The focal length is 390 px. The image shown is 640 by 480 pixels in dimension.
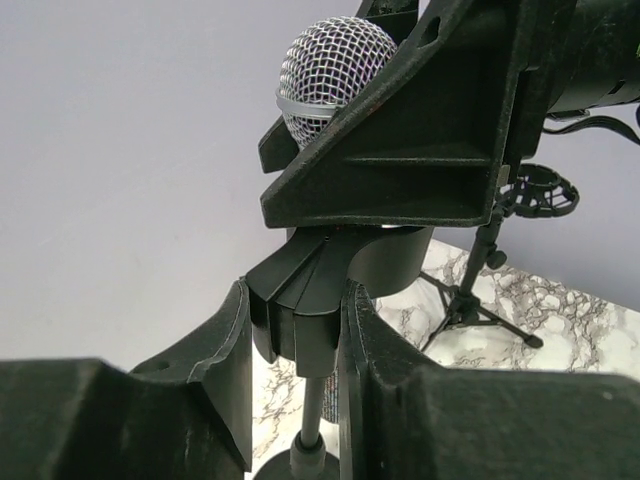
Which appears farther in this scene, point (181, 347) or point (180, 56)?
point (180, 56)

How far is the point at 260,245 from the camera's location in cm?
54.1

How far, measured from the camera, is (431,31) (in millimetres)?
116

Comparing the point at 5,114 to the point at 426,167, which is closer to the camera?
the point at 426,167

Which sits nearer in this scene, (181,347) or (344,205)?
(181,347)

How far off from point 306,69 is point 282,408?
15.01 inches

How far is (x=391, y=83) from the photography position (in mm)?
117

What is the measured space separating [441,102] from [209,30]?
287 millimetres

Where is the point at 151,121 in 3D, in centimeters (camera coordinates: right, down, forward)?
(-13.9, -10.0, 31.6)

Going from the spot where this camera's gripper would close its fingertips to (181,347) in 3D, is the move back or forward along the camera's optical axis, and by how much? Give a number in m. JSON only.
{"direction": "back", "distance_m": 0.062}

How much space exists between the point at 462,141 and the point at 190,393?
11.3 cm

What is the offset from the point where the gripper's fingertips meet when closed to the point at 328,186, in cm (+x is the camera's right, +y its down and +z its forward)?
(0.8, -3.9, -1.2)

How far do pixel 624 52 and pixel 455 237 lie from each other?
558mm

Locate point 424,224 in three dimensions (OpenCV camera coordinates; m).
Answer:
(0.036, -0.007, 0.140)

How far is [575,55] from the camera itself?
0.134m

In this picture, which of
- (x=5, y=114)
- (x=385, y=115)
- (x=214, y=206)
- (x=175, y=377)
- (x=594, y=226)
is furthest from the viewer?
(x=594, y=226)

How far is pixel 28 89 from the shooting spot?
23.3 cm

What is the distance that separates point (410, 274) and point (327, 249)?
0.041 meters

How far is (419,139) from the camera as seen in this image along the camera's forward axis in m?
0.131

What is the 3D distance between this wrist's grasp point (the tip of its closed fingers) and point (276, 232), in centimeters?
42.9

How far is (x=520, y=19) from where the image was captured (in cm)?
11.0

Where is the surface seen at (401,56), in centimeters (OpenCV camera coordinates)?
(2.4, -5.8, 11.9)

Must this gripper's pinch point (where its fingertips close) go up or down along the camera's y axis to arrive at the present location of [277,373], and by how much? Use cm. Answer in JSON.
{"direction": "down", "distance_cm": 13.3}

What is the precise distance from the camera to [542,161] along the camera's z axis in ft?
1.796

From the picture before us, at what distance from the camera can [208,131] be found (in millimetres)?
379

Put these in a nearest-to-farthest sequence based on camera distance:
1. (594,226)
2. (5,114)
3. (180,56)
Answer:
(5,114) < (180,56) < (594,226)

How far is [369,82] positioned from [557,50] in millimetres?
61
